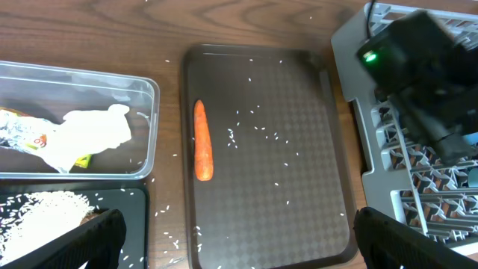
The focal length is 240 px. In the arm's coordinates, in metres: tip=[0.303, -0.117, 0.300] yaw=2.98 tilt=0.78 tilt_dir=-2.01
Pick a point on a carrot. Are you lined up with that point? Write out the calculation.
Carrot: pixel (203, 153)
Going straight down, the gripper lands at: (186, 209)
Error right in the image ≈ 0.018 m
Error up in the image ≈ 0.085 m
Image right, in the arm's axes = (cos(yaw), sin(yaw)) = (cos(2.98), sin(2.98)) = (-0.987, 0.161)
Image up, in the arm's axes = (-sin(yaw), cos(yaw)) = (-0.161, -0.987)
Move = error right × image right + error up × image up = 0.018 × (-0.987, 0.161) + 0.085 × (-0.161, -0.987) = (-0.031, -0.081) m
Target = tip + move = (0.303, -0.117) + (-0.031, -0.081) = (0.272, -0.198) m
Length of the move = √((-0.031)² + (-0.081)²) = 0.087 m
Lined up (within 0.02 m)? 0.087 ≥ 0.02, so no
